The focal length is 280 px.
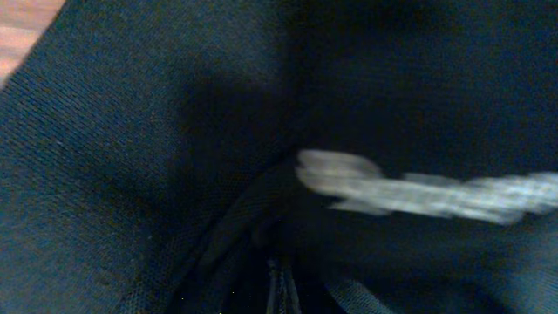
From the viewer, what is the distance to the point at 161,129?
0.342ft

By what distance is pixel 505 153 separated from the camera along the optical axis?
10.8 centimetres

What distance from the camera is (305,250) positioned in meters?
0.110

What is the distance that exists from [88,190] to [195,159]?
0.039 m

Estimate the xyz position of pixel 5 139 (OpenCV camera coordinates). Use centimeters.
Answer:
(-9.2, -0.6, 9.4)

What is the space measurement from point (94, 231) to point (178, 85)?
0.201ft

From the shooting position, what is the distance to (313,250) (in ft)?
0.363

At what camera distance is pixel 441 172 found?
0.110 m

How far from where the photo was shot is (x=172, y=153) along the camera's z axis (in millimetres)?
105

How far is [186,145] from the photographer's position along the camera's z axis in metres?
0.106

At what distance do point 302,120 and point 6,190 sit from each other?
0.106 metres

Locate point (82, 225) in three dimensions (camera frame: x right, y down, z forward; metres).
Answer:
(-0.072, 0.025, 0.101)

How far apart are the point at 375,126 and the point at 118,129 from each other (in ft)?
0.314

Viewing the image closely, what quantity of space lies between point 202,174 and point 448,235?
10.0 centimetres

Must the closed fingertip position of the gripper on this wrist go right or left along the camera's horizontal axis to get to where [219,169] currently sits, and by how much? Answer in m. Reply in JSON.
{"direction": "left", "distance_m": 0.023}

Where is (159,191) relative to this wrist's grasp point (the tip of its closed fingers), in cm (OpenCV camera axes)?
(-4.4, -2.1, 0.9)

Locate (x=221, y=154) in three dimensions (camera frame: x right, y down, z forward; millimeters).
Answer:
(-23, -1, 108)

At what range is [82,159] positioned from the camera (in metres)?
0.100

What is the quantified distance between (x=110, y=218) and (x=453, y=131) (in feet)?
0.435

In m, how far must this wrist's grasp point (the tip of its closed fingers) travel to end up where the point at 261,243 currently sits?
0.012

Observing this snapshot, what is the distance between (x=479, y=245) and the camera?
0.114 meters
